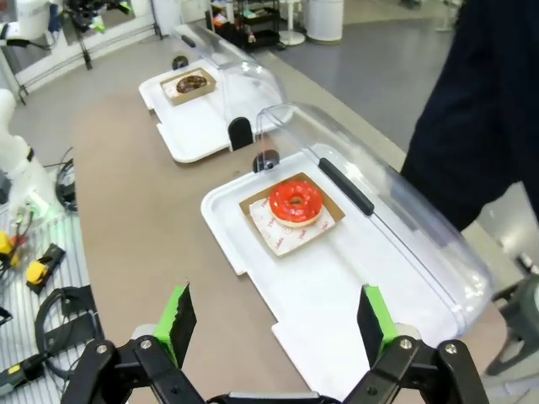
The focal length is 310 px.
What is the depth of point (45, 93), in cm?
294.1
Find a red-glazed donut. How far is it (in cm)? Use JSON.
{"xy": [295, 199], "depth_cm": 53.8}
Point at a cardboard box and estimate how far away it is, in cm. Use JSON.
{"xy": [177, 98], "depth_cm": 78.0}
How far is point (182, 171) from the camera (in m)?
0.64
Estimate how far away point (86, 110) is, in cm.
85.0
